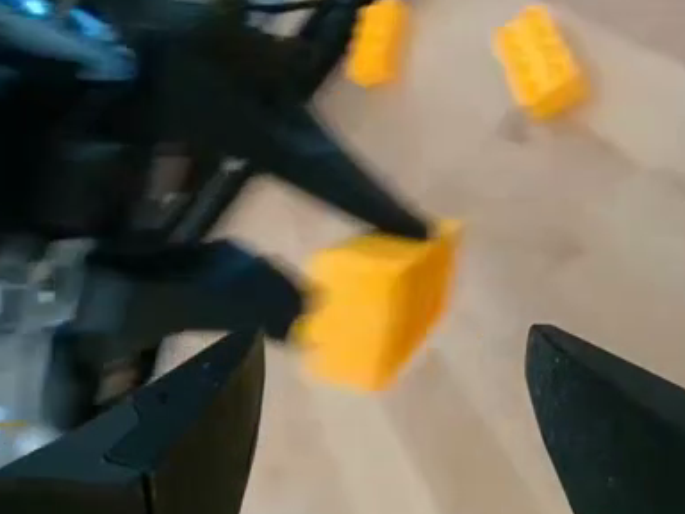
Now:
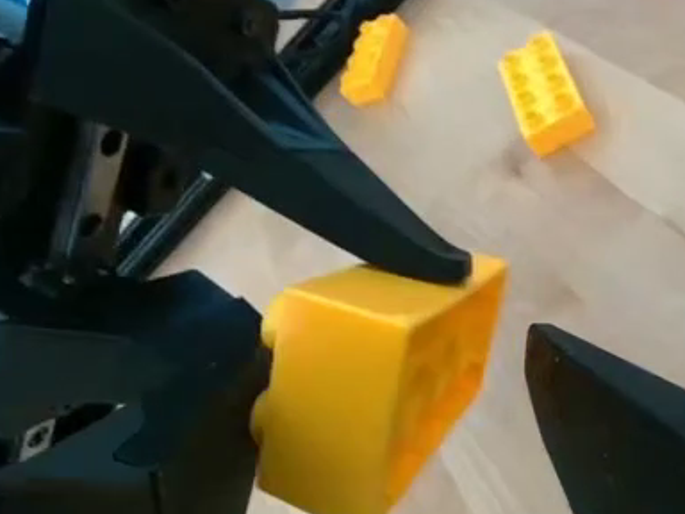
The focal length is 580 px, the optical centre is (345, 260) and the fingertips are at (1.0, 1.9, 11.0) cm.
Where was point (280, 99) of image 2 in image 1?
[303, 113]
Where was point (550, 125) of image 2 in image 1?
[546, 92]
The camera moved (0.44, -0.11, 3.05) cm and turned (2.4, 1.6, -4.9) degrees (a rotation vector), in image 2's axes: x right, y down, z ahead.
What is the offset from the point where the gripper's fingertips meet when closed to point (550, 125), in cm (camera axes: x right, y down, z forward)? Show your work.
Same point in image 1: (546, 92)
Lens distortion: small
Without the rotation = (546, 92) rotated by (-2.4, -1.6, 4.9) degrees = (538, 136)
Shift in x = 538 - 550 = -12 px
Pixels from centre = 538 - 345 = 193 px
Depth = (focal length · move right - pixels from centre · move ahead) / shift = (580 · 0.44 - 193 · 3.05) / (-12) = (255.2 - 588.65) / (-12) = -333.45 / (-12) = 27.8 cm
Right of the camera = (x - centre x) · depth / focal length = (550 - 345) · 27.8 / 580 = 9.8 cm
Down from the camera = (y - centre y) · depth / focal length = (125 - 260) · 27.8 / 580 = -6.5 cm
Offset = (right, down, depth) - fingertips = (9.8, -6.5, 27.8) - (1.0, 1.9, 11.0) = (8.8, -8.4, 16.8) cm
If I closed now, would that point be between the fingertips? no
